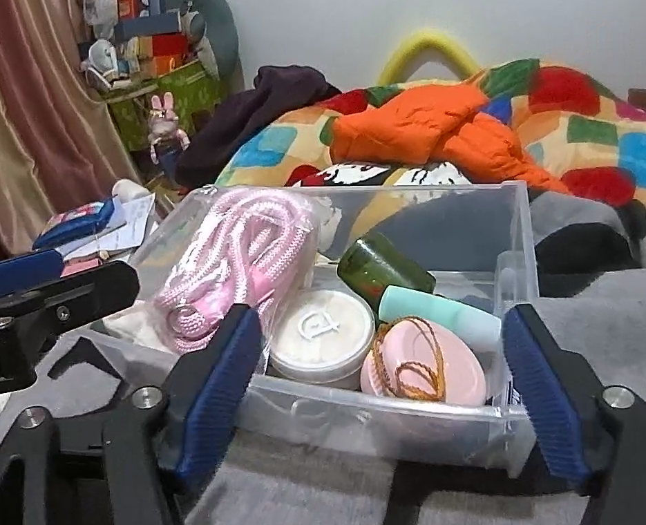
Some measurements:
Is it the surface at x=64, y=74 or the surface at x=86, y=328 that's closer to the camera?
The surface at x=86, y=328.
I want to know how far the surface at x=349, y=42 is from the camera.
1.63 m.
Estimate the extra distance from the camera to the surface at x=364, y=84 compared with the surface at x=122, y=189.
0.67 m.
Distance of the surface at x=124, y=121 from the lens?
1.72 m.
